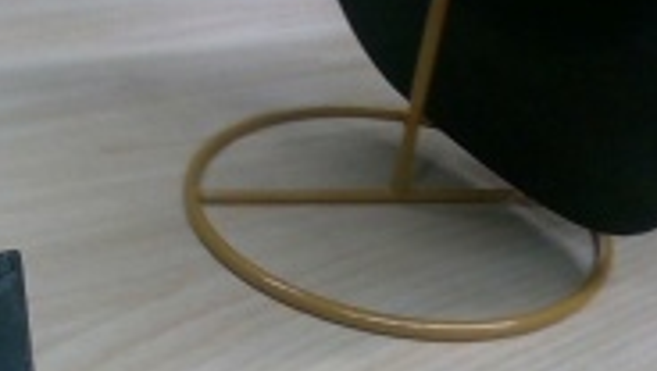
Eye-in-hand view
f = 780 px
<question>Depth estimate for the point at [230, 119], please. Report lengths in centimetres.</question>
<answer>About 34.5 cm</answer>
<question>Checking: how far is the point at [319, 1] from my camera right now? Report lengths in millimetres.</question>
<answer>About 516 mm</answer>
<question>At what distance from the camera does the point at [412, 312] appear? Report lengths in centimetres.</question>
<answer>About 23.8 cm</answer>
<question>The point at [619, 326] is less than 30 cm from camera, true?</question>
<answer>Yes</answer>
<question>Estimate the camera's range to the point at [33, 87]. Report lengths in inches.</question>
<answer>About 13.7 in</answer>
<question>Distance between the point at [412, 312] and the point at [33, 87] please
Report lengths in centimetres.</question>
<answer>About 21.0 cm</answer>
